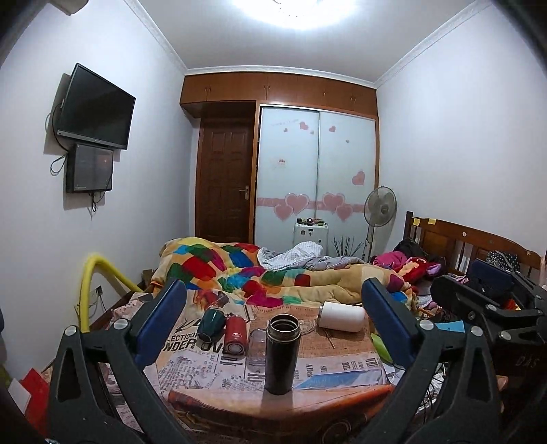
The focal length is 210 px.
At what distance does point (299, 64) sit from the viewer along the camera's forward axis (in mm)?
2011

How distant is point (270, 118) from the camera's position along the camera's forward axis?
230.1 centimetres

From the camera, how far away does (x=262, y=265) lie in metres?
1.307

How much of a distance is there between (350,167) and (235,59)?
1.937 meters

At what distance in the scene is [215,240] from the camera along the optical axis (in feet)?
10.251

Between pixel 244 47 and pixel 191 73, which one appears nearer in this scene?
pixel 244 47

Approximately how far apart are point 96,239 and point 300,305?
137.5 cm

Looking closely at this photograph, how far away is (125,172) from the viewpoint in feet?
4.551

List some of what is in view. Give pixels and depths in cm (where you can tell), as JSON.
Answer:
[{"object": "newspaper", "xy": [205, 362], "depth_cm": 42.5}, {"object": "white cup", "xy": [341, 316], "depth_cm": 54.5}, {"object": "clear glass", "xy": [257, 345]}, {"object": "green cup", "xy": [210, 322], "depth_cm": 51.4}, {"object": "black cup", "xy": [283, 353], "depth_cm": 31.6}, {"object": "table", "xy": [307, 403]}]

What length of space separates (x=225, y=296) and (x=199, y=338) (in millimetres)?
302

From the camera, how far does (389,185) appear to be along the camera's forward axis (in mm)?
2144

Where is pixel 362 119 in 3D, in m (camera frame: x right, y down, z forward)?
(1.137, -1.292, 2.292)

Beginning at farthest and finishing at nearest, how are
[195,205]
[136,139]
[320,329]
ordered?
1. [195,205]
2. [136,139]
3. [320,329]

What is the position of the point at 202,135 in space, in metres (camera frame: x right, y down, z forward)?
(-1.075, -1.298, 2.884)

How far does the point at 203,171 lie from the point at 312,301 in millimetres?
2643

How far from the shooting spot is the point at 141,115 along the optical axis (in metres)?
1.444

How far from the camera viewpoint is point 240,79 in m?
2.168

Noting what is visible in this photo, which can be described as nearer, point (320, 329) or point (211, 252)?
point (320, 329)
